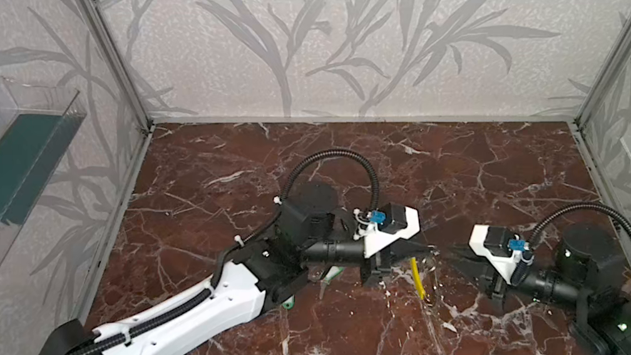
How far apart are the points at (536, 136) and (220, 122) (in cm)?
84.2
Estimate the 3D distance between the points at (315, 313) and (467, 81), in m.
0.698
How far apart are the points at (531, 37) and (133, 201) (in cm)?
101.6
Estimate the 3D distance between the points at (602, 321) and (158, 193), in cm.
92.9
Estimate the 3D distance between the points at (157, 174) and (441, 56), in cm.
75.6
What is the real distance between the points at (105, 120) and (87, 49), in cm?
16.9
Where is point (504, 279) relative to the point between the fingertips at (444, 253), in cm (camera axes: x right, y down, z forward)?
6.3, 1.9, -7.9
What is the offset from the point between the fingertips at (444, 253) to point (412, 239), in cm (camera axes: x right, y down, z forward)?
-6.5, -3.9, -10.4
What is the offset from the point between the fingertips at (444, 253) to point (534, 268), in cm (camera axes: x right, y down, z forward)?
10.5, 0.5, -7.6
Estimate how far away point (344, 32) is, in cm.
108.1
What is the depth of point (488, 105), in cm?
126.0
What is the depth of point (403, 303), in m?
0.917
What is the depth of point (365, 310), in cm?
91.2
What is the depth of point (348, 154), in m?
0.543
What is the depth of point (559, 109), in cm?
127.1
